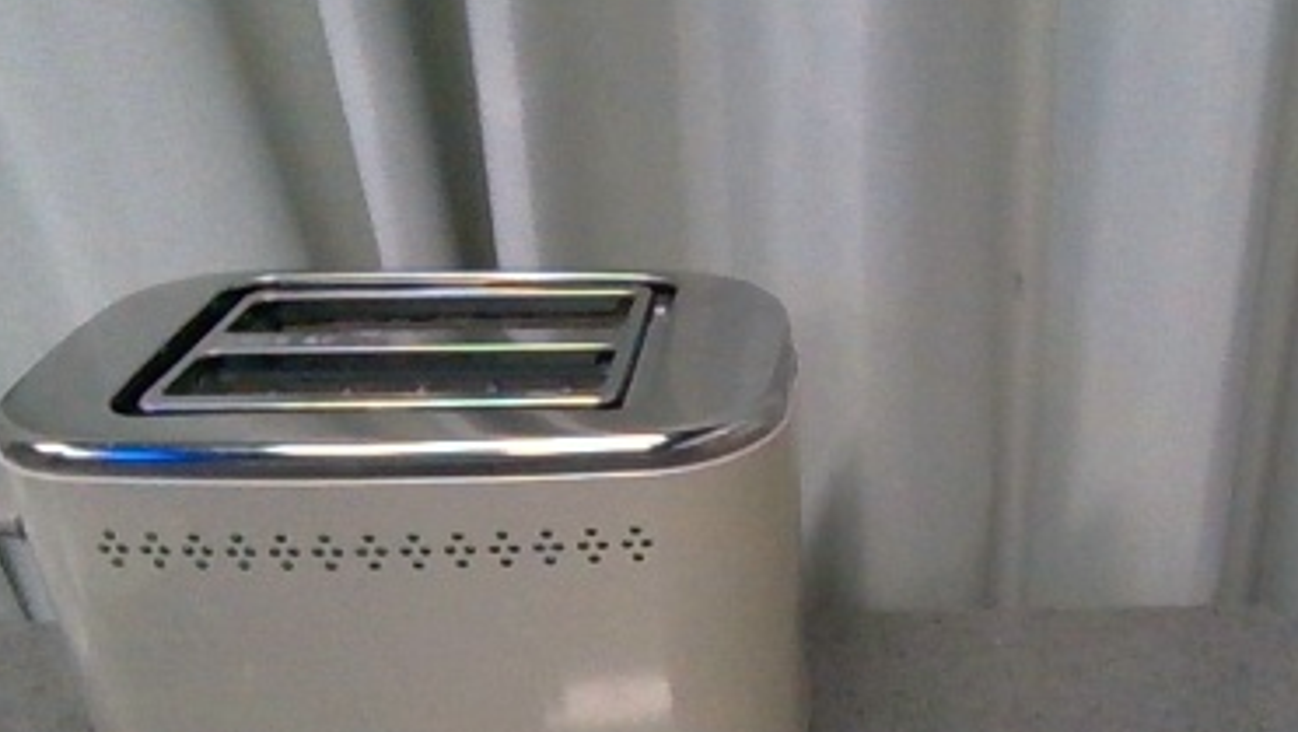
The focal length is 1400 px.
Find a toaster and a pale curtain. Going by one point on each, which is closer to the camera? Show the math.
Toaster: pixel (418, 583), depth ≈ 42.9 cm
Pale curtain: pixel (1247, 138), depth ≈ 55.2 cm
Comparison: 42.9 < 55.2
Closer: toaster
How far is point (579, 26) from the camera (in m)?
0.580
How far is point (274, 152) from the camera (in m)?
0.580
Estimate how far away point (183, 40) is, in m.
0.537
